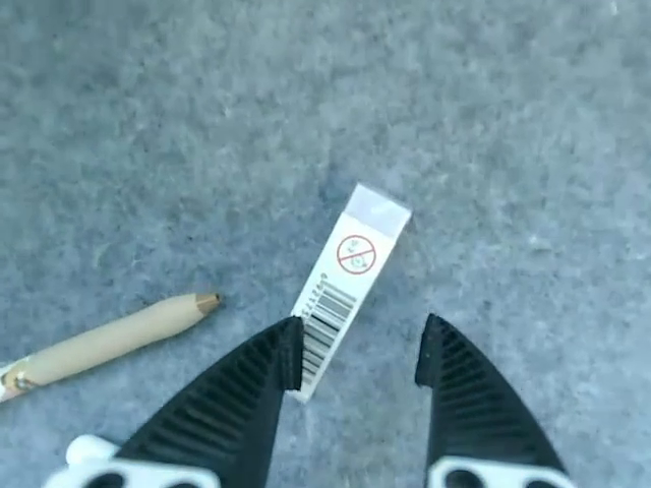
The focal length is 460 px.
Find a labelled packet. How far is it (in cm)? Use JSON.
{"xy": [350, 281], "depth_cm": 11.7}
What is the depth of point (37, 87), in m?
0.140
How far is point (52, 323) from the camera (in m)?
0.153
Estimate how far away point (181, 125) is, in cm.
13.4
